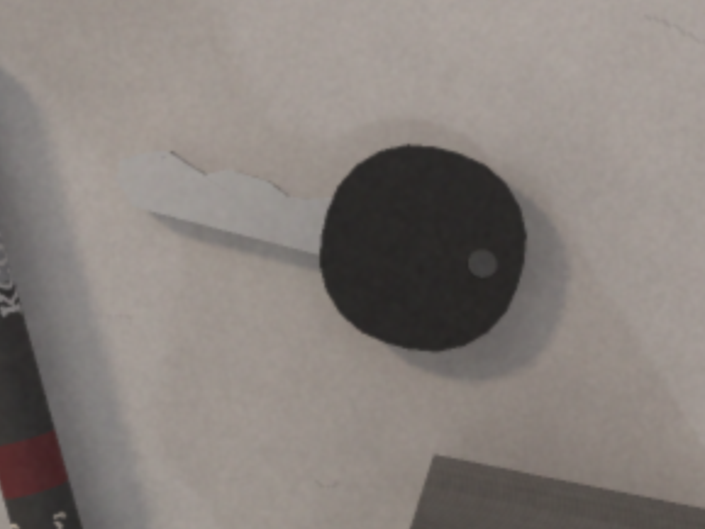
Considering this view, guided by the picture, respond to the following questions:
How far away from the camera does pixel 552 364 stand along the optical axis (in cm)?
15.5

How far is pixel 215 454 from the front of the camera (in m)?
0.163

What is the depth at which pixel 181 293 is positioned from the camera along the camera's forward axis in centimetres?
16.2

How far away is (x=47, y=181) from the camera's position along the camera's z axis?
0.536 feet

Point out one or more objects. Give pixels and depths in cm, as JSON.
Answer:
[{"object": "key", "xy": [369, 235], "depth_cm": 15.4}, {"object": "pen", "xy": [25, 449], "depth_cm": 15.8}]

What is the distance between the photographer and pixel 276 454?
0.530 feet
